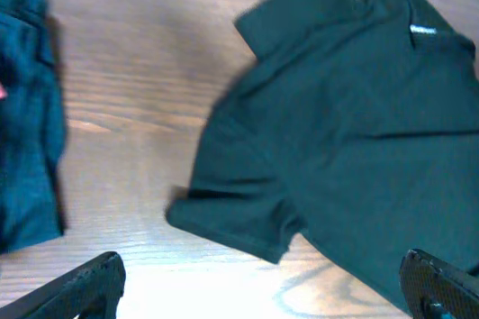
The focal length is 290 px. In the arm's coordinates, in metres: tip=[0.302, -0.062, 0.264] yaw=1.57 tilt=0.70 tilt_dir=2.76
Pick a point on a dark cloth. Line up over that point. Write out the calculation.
Dark cloth: pixel (15, 217)
Going straight down, the gripper lands at: (195, 230)
Offset right in the image ≈ -0.175 m
Offset up in the image ≈ 0.013 m
Image right, in the arm's axes = (cos(yaw), sin(yaw)) = (cos(1.57), sin(1.57)) = (0.001, 1.000)
Image up, in the arm's axes = (-sin(yaw), cos(yaw)) = (-1.000, 0.001)
Move = offset right × image right + offset up × image up = -0.175 × (0.001, 1.000) + 0.013 × (-1.000, 0.001) = (-0.013, -0.175) m
Goal = tip + move = (0.302, -0.062) + (-0.013, -0.175) = (0.289, -0.237) m
Length of the move = √((-0.013)² + (-0.175)²) = 0.175 m
Lined up to begin with (within 0.02 m)? 0.175 ≥ 0.02, so no
